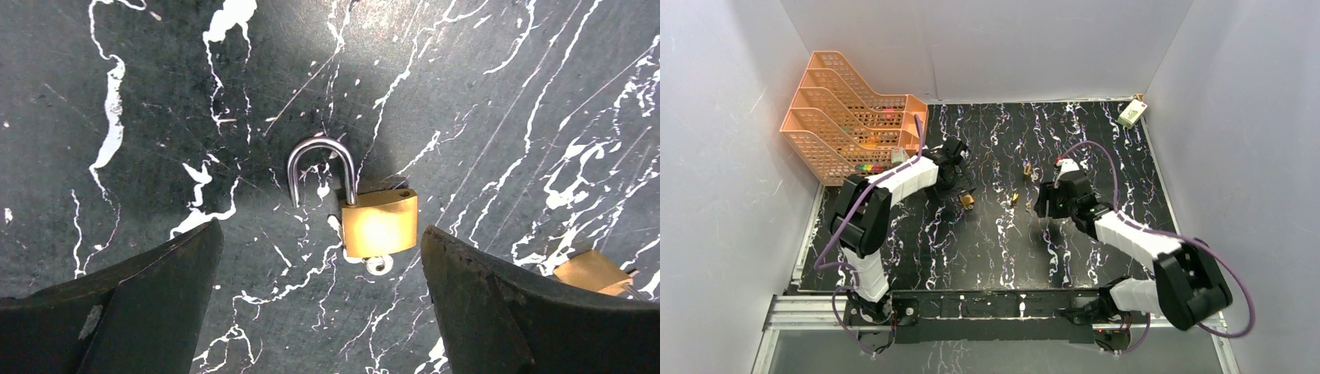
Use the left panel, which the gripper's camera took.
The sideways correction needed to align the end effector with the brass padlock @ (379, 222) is 3 cm right.
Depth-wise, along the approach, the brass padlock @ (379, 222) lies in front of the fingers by 1 cm.
